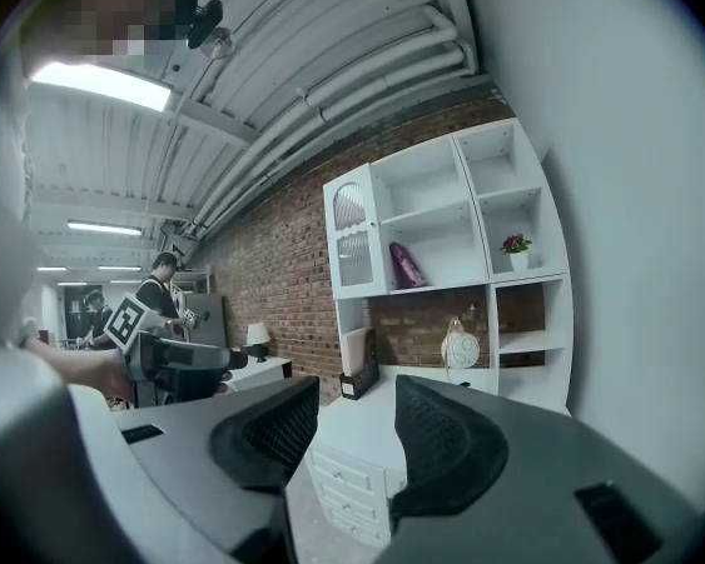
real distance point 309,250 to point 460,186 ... 118 cm
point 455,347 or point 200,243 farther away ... point 200,243
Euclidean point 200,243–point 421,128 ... 401 cm
